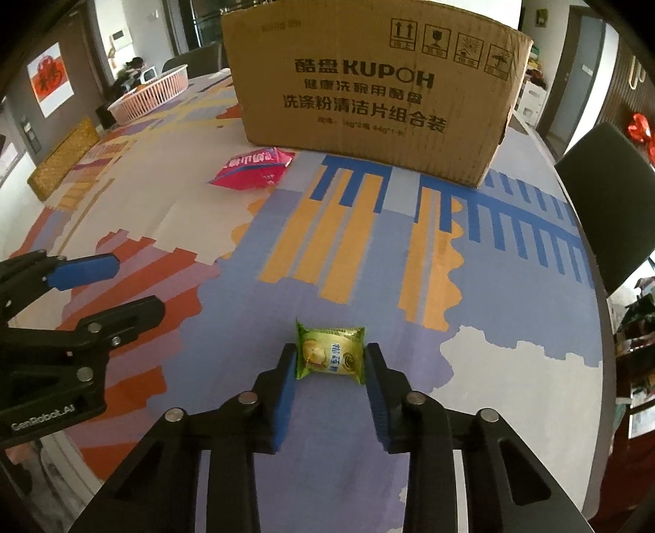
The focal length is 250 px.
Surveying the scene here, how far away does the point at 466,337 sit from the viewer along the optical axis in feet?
0.423

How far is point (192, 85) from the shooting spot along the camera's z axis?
0.469 meters

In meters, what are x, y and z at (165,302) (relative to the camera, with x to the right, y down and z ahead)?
(-0.114, 0.014, 0.146)

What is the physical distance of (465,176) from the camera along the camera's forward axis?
181mm

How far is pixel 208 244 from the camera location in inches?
6.59

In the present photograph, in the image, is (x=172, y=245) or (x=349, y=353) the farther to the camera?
(x=172, y=245)

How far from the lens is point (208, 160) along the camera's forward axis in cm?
22.5

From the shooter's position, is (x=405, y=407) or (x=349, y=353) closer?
(x=405, y=407)

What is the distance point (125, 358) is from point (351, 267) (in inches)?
6.66

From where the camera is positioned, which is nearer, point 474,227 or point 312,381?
point 312,381

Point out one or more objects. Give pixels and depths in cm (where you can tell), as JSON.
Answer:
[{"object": "cardboard box", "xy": [377, 90], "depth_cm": 14.3}, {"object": "pink mesh basket", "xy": [150, 96]}, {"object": "small green snack packet", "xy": [330, 356], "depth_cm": 11.6}, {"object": "pink snack bag", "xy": [254, 168], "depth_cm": 15.5}]

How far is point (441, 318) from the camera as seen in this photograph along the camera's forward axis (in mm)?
135

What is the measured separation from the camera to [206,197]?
194mm

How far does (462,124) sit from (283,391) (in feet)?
0.655

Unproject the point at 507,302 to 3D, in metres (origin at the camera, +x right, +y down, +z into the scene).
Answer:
(0.117, 0.013, 0.138)

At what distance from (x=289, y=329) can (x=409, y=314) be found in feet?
0.223

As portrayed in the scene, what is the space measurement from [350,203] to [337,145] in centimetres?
6.7

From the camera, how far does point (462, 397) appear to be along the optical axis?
0.113m
